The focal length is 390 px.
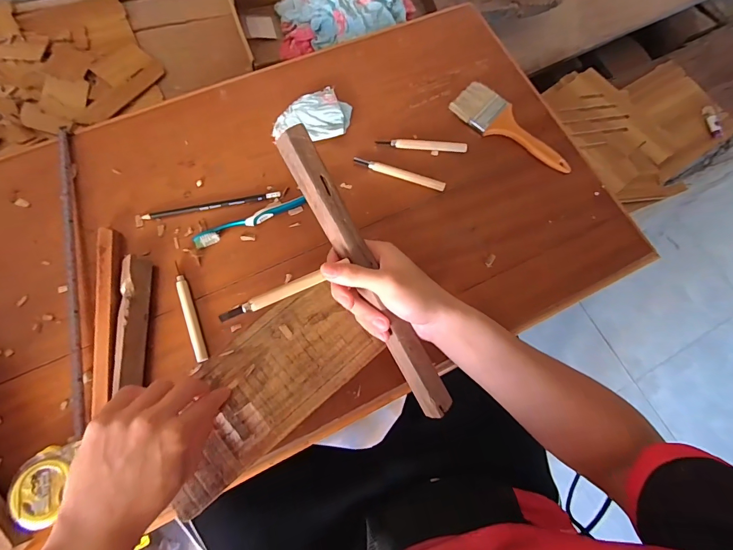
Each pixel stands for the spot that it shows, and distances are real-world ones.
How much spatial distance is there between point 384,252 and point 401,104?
0.287 m

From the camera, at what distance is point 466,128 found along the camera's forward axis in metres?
0.556

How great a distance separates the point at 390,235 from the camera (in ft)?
1.645

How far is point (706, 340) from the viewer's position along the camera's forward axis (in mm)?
1174

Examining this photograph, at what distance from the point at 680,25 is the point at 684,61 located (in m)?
0.130

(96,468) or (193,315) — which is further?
(193,315)

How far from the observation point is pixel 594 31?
102.8 centimetres

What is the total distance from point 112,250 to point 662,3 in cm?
145.2

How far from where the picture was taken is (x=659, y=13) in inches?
42.14

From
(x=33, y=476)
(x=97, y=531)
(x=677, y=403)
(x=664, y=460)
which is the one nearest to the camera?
(x=97, y=531)

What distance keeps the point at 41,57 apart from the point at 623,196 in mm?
1152

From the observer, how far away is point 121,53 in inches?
27.68

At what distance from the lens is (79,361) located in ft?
1.417

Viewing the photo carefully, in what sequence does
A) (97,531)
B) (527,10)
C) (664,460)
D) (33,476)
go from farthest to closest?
(527,10), (33,476), (664,460), (97,531)

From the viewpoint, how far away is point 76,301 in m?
0.452

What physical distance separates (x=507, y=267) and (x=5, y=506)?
0.592 m

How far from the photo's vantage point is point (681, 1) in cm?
106.1

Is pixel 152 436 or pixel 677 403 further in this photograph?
pixel 677 403

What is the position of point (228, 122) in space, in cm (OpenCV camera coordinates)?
(-19.2, -21.2, 53.9)

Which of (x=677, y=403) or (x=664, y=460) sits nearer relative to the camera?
(x=664, y=460)

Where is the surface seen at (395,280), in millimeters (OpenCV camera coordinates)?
(26, 5, 349)

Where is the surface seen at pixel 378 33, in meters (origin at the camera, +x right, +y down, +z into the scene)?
(0.019, -0.378, 0.606)

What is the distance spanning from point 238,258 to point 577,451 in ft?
1.425
